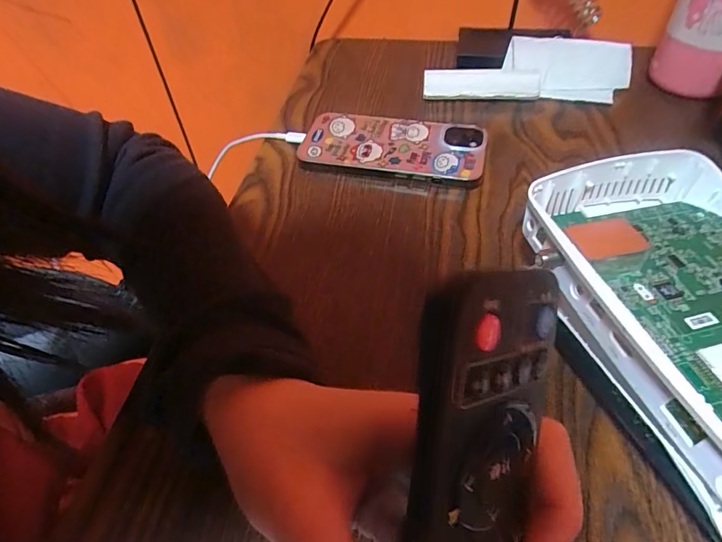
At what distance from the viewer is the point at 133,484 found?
0.676 feet

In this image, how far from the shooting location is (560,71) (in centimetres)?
37.4

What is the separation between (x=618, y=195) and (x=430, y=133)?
14.3 cm

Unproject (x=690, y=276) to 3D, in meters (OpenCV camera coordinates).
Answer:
(0.164, 0.002, 0.222)

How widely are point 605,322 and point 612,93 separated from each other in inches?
10.83

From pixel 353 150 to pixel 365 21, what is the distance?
6.30 inches

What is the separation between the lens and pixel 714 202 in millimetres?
258

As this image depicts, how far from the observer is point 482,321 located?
0.09 m

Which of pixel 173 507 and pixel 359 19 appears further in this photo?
pixel 359 19

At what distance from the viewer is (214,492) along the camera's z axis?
0.20 meters

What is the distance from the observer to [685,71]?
1.190 ft

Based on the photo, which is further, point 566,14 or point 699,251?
point 566,14

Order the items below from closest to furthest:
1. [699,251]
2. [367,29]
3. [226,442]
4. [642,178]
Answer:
[226,442] < [699,251] < [642,178] < [367,29]

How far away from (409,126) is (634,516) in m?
0.28

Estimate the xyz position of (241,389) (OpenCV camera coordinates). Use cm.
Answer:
(-4.3, 4.3, 16.2)

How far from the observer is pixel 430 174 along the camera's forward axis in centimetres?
32.2

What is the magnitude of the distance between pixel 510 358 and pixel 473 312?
0.02 meters

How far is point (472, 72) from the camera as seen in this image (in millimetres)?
383

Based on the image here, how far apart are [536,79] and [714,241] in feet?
0.67

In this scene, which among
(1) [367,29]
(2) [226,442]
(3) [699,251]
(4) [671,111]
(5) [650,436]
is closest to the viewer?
(2) [226,442]

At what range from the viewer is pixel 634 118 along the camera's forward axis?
381 mm

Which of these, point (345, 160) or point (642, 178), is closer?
point (642, 178)

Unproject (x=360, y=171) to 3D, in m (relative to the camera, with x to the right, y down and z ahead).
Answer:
(0.000, -0.075, 0.333)
